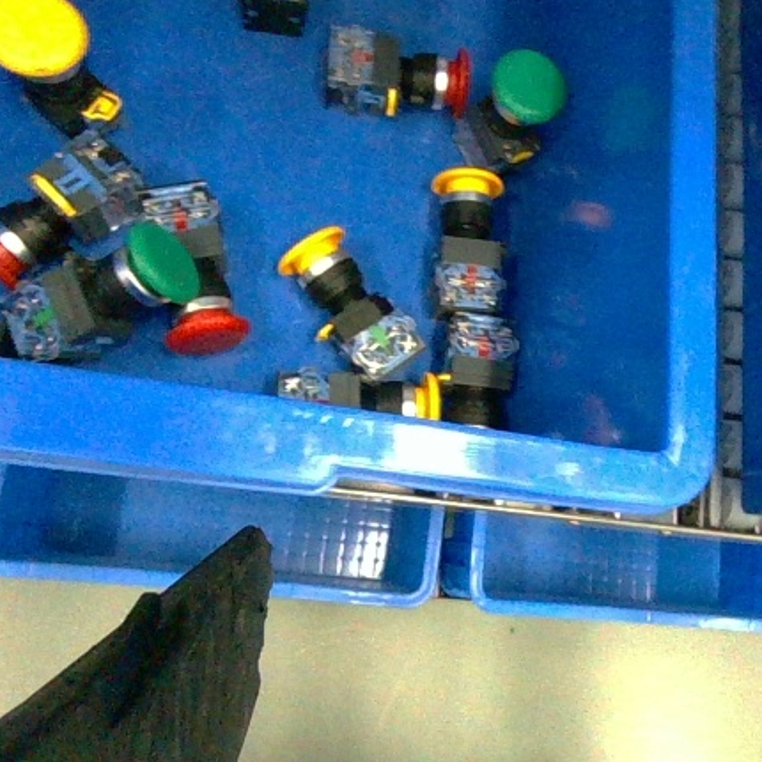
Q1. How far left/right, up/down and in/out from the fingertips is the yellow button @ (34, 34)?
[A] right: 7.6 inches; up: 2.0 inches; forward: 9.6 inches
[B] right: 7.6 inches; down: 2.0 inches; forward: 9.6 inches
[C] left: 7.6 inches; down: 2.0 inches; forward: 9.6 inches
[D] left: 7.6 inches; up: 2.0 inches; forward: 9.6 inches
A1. D

